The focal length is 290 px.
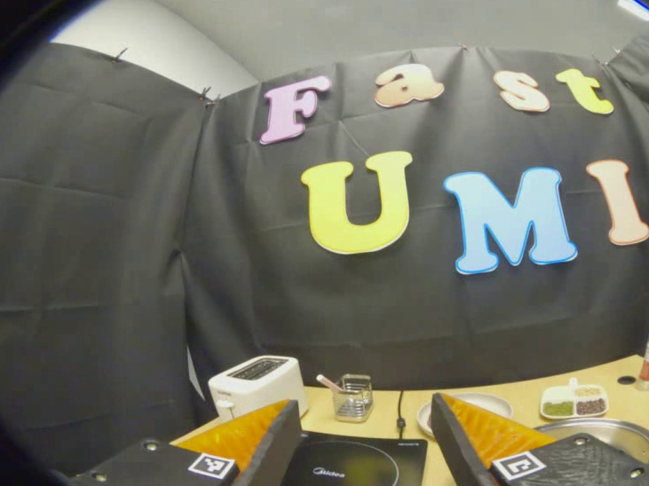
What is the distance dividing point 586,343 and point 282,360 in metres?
0.886

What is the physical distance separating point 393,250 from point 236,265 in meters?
0.550

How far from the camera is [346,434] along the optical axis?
50.2 cm

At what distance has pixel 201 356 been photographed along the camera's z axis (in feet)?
3.256

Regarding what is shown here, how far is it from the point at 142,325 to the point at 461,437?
1.027 metres

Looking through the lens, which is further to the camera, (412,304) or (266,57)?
(266,57)

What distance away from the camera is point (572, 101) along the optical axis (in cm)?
61.7

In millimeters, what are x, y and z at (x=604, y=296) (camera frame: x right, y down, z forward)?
(808, 162, 508)

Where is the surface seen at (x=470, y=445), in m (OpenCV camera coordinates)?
(0.055, 0.092, 0.073)

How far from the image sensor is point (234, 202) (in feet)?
3.409

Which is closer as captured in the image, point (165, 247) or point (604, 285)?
point (604, 285)

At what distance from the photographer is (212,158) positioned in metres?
1.122

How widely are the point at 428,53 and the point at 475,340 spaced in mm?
1260

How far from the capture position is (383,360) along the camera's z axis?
0.760 metres

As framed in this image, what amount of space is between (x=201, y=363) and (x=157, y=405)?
310mm

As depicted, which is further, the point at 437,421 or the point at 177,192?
the point at 177,192

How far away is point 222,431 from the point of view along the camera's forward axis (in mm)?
99

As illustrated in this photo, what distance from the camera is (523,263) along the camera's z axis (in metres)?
0.643

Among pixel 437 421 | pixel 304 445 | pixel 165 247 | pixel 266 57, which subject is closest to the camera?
pixel 437 421

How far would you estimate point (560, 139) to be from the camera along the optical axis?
24.91 inches

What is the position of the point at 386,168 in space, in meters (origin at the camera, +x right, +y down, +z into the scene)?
(0.184, -0.262, 0.832)

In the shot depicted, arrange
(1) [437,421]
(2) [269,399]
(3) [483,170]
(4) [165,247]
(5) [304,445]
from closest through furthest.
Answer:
(1) [437,421] < (5) [304,445] < (2) [269,399] < (3) [483,170] < (4) [165,247]

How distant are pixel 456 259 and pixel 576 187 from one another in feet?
1.606
